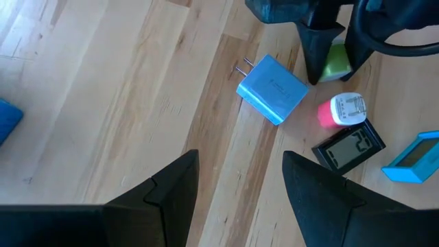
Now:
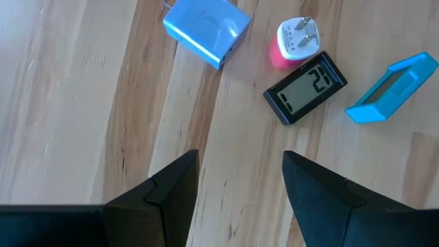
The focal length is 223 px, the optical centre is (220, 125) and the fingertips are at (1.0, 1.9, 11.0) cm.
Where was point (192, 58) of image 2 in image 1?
[253, 114]
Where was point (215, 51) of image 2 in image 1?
[278, 111]
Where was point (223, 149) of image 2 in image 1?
[276, 194]
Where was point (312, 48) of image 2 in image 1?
[360, 117]
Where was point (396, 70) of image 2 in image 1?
[425, 138]
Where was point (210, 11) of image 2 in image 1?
[278, 80]
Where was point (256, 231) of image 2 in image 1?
out of view
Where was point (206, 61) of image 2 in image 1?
[266, 118]
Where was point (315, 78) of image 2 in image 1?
[357, 140]
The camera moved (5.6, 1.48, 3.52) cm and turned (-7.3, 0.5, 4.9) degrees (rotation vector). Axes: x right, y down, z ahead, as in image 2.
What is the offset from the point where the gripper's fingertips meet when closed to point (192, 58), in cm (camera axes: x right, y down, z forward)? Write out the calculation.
Same point in image 1: (253, 114)
Lens distortion: small
Corrected for the turn = (253, 114) rotated by (7.3, -0.5, -4.9) degrees = (249, 82)
Parallax in x = 249 - 192 = 57 px
Pixels from centre = 249 - 220 = 29 px
Depth = (focal length * move right - pixels from centre * move ahead) / parallax = (223 * 5.6 - 29 * 3.52) / 57 = (1248.8 - 102.08) / 57 = 1146.72 / 57 = 20.1 cm
Right of the camera = (x - centre x) * depth / focal length = (192 - 220) * 20.1 / 223 = -2.5 cm
Down from the camera = (y - centre y) * depth / focal length = (58 - 125) * 20.1 / 223 = -6.0 cm
Offset = (right, down, depth) - fingertips = (-2.5, -6.0, 20.1) - (1.0, 1.9, 11.0) = (-3.5, -7.9, 9.1) cm
Between the fingers? no
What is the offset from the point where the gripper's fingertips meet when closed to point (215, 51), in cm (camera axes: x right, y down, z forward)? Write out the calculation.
Same point in image 1: (278, 111)
Lens distortion: small
Corrected for the turn = (278, 111) rotated by (7.3, -0.5, -4.9) degrees = (274, 77)
Parallax in x = 274 - 215 = 59 px
Pixels from centre = 274 - 220 = 54 px
Depth = (focal length * move right - pixels from centre * move ahead) / parallax = (223 * 5.6 - 54 * 3.52) / 59 = (1248.8 - 190.08) / 59 = 1058.72 / 59 = 17.9 cm
Right of the camera = (x - centre x) * depth / focal length = (215 - 220) * 17.9 / 223 = -0.4 cm
Down from the camera = (y - centre y) * depth / focal length = (51 - 125) * 17.9 / 223 = -5.9 cm
Offset = (right, down, depth) - fingertips = (-0.4, -5.9, 17.9) - (1.0, 1.9, 11.0) = (-1.4, -7.8, 6.9) cm
Between the fingers? no
